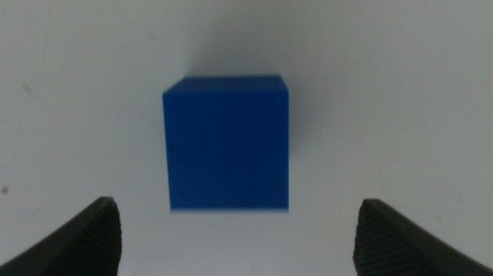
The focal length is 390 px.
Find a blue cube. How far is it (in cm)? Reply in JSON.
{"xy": [226, 111], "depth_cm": 15.0}
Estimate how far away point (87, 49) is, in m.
0.199
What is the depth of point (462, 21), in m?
0.182
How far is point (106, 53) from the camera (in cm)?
19.9
